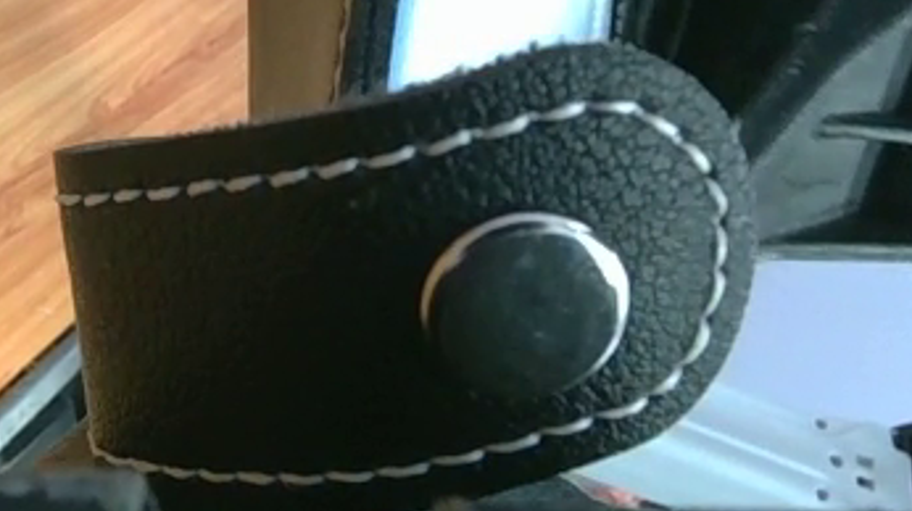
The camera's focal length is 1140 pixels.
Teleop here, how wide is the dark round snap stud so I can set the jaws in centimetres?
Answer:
Approximately 1.4 cm.
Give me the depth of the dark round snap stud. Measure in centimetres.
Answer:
Approximately 8.1 cm.
